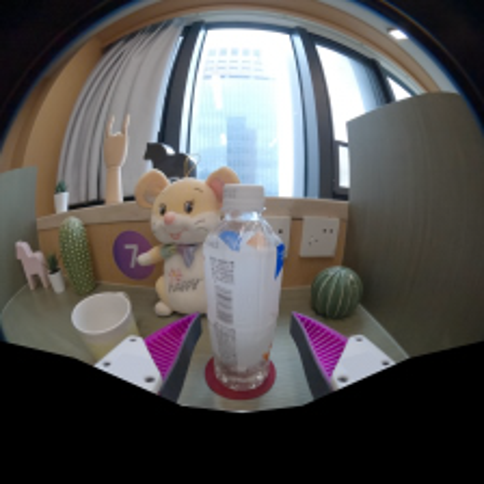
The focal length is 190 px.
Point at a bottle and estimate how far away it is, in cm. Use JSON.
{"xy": [245, 258], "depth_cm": 12.3}
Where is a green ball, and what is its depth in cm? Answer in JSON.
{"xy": [335, 290], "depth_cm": 27.9}
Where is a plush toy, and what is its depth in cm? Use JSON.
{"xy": [184, 210], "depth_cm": 27.2}
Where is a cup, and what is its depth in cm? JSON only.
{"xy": [102, 320], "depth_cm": 19.9}
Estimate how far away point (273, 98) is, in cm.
87.3
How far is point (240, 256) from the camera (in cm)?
12.3
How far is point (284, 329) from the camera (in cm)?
28.5
